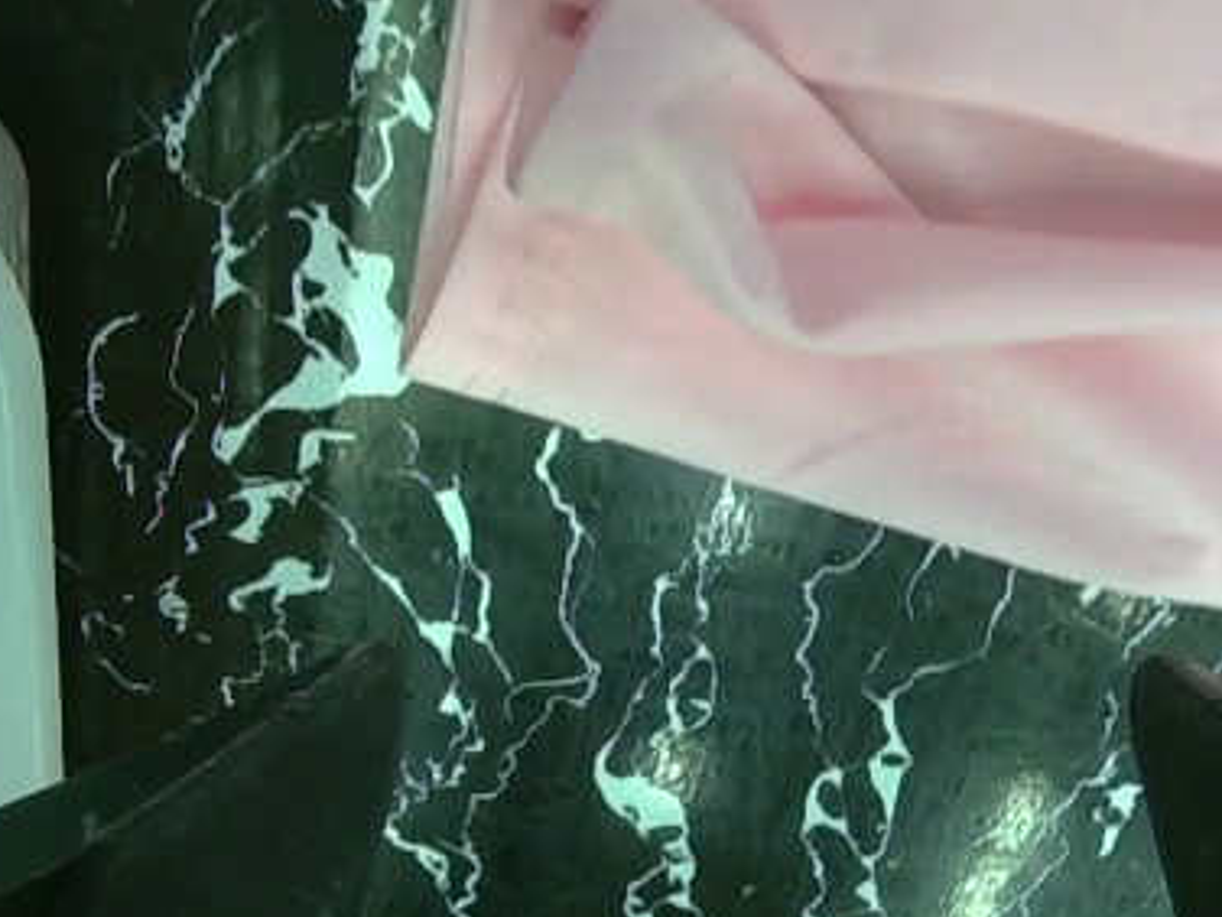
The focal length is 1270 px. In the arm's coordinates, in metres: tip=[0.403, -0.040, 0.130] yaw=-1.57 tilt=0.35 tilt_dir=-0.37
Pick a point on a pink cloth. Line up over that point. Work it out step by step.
Pink cloth: pixel (1220, 157)
Spot straight below the gripper: (700, 299)
Offset right in the image ≈ 0.096 m
Offset up in the image ≈ 0.029 m
Image right, in the arm's axes = (cos(yaw), sin(yaw)) = (cos(-1.57), sin(-1.57)) = (0.001, -1.000)
Image up, in the arm's axes = (-sin(yaw), cos(yaw)) = (1.000, 0.001)
Move = offset right × image right + offset up × image up = 0.096 × (0.001, -1.000) + 0.029 × (1.000, 0.001) = (0.029, -0.096) m
Goal = tip + move = (0.403, -0.040) + (0.029, -0.096) = (0.432, -0.136) m
Length of the move = √(0.029² + (-0.096)²) = 0.100 m
Lined up already (within 0.02 m)? 0.100 ≥ 0.02, so no
